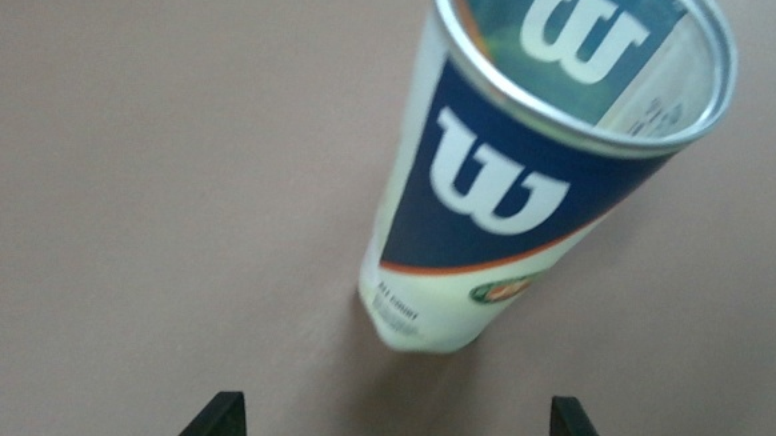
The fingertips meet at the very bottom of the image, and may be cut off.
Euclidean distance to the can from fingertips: 0.131 m
